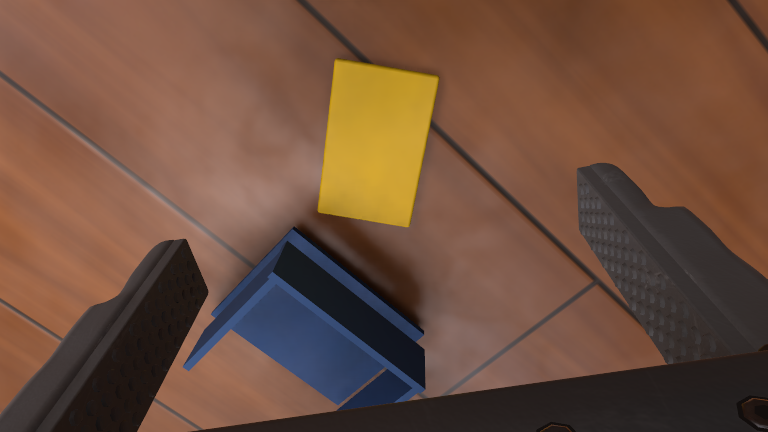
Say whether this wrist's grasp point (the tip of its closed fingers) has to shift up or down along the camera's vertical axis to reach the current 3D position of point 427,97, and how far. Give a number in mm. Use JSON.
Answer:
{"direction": "up", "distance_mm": 49}

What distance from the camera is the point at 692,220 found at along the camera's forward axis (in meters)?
0.108

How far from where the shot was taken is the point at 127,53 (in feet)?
0.648

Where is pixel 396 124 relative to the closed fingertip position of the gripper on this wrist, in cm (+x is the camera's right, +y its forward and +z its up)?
(0.6, 4.8, 4.0)

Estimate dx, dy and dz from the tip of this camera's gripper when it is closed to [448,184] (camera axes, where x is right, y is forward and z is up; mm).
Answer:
(27, 60, 18)

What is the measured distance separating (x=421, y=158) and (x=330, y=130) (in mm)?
37

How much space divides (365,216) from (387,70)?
0.060 meters

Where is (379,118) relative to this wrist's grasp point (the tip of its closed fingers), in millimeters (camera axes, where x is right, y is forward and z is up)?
(-1, 48, 42)

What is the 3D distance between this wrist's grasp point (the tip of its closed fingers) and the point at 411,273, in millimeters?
82

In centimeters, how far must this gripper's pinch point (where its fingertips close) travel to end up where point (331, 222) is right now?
7.3

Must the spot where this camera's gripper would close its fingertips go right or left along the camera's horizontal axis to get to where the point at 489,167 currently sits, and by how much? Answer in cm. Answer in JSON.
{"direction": "right", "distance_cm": 4.3}

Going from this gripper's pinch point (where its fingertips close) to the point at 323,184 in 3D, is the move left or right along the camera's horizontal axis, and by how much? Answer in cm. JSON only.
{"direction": "left", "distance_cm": 2.3}

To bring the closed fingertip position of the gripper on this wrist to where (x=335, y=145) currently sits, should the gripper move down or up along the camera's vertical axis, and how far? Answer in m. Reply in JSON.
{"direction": "up", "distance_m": 0.032}

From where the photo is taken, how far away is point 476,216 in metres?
0.218

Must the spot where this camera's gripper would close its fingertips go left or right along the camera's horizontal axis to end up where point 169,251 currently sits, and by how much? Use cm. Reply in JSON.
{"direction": "left", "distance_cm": 5.9}

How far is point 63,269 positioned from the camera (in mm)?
240

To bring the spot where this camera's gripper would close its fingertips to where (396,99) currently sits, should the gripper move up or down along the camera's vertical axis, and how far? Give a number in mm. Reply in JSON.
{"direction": "up", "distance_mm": 48}

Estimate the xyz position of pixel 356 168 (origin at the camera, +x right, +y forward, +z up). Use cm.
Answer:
(-1.1, 20.9, 1.9)

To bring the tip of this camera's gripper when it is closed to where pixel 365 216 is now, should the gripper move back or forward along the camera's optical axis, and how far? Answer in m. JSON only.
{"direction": "forward", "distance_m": 0.065}

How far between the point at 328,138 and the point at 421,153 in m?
0.036
